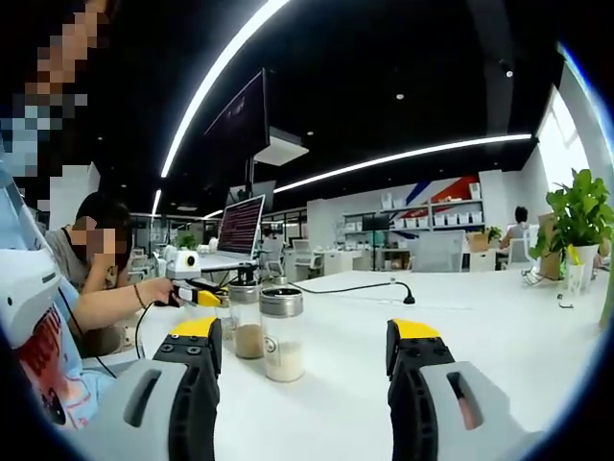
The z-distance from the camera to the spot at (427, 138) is 305 centimeters.
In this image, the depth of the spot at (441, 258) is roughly 126 centimeters.
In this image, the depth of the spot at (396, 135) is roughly 309 centimeters.
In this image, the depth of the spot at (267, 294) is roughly 24 centimeters.
